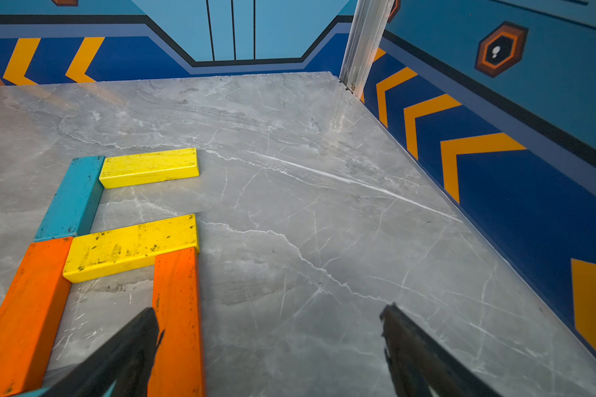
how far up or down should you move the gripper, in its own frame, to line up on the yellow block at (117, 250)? 23 mm down.
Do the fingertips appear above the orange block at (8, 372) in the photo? Yes.
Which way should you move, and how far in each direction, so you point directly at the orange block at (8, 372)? 141 mm to the left and 47 mm down.
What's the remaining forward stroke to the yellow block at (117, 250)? 67 mm.
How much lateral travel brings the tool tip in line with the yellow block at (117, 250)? 114 mm to the left.
